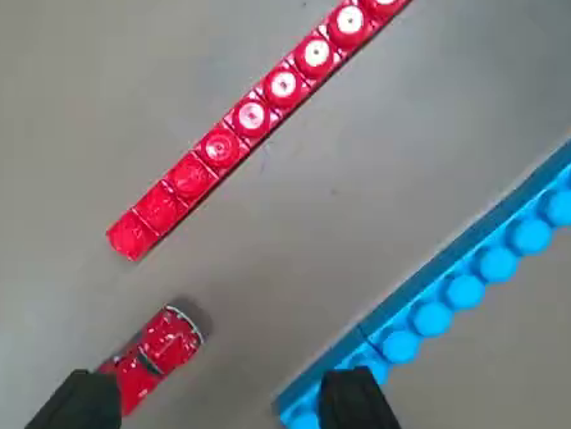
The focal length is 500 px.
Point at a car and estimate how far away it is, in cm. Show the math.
Pixel: (170, 338)
Endpoints: (133, 341), (166, 376)
Size in the image = √((166 − 133)² + (376 − 341)²) = 48 px
Real size ≈ 3.9 cm
Depth = focal length × real size / size in the image = 500 × 3.9 / 48 = 40.6 cm
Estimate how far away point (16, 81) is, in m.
0.396
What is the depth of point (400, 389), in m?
0.428
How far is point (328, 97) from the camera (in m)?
0.396
